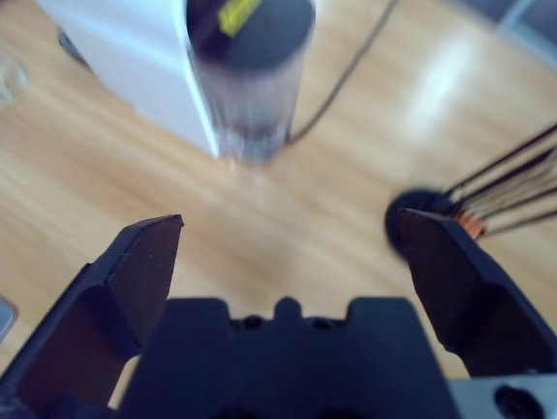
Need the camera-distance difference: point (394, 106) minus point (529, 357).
364 millimeters
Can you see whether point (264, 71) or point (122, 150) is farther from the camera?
point (122, 150)
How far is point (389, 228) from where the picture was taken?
367 millimeters
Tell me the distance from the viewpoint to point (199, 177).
377 millimeters
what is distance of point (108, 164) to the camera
374 millimeters
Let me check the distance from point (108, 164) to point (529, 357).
425 millimeters
